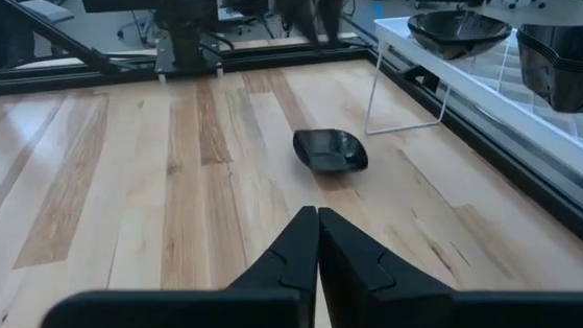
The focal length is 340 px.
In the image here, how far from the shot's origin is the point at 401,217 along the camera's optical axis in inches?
14.24

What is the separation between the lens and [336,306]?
83 mm

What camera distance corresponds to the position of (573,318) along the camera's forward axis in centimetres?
3.6

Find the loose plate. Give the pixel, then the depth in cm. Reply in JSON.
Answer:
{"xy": [331, 147], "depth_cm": 41.4}

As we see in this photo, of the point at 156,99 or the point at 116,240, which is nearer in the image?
the point at 116,240

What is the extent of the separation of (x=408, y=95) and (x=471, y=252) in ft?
1.09

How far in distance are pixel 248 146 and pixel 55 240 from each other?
0.794 feet

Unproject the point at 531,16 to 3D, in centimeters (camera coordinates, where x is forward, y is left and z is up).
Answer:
(380.1, -267.0, 164.5)

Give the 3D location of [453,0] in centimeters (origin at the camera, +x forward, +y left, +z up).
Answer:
(414.2, -196.6, 198.9)

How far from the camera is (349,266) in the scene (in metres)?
0.07

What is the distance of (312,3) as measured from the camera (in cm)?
37.2

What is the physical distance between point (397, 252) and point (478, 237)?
0.09 metres

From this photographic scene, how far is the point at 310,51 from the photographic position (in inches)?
28.09

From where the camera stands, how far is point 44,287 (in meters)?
0.29

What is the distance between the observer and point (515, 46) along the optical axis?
34.7 cm

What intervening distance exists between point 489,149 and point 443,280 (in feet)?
0.72

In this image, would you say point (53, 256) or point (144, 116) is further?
point (144, 116)

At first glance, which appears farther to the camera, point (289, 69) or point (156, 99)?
point (289, 69)
